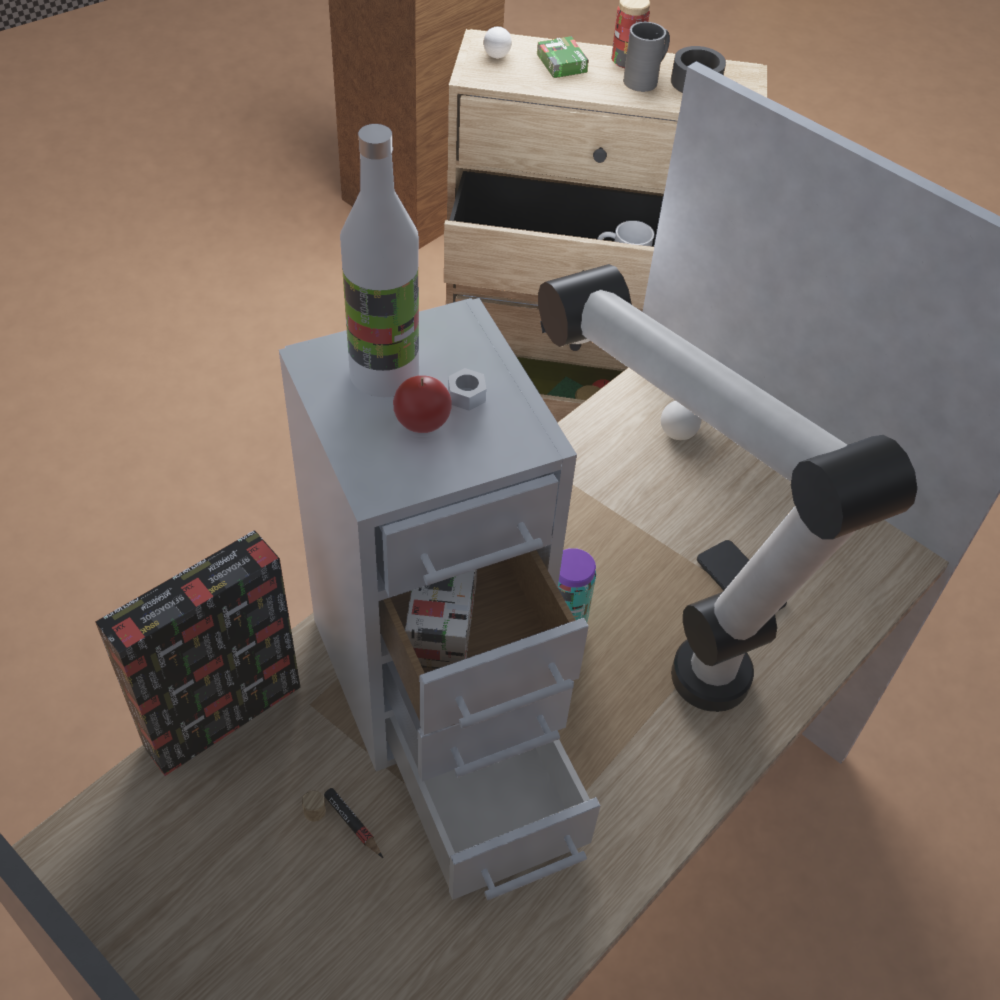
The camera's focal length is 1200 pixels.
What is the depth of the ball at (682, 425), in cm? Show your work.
Physical span ~ 6.2 cm
Edges: (663, 412), (694, 434)
Span in the image = sqrt((694 - 663)**2 + (434 - 412)**2) = 38 px
Distance = focal length * physical span / span in the image = 1200 * 6.2 / 38 = 195.8 cm
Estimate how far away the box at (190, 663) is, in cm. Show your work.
Physical span ~ 22.2 cm
Edges: (126, 700), (287, 608)
Span in the image = sqrt((287 - 126)**2 + (700 - 608)**2) = 185 px
Distance = focal length * physical span / span in the image = 1200 * 22.2 / 185 = 144.0 cm
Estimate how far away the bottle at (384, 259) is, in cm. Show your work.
Physical span ~ 7.3 cm
Edges: (342, 261), (417, 259)
Span in the image = sqrt((417 - 342)**2 + (261 - 259)**2) = 75 px
Distance = focal length * physical span / span in the image = 1200 * 7.3 / 75 = 116.8 cm
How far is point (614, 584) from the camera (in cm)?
180.9
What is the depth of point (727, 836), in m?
2.270
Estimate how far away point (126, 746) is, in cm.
232.9
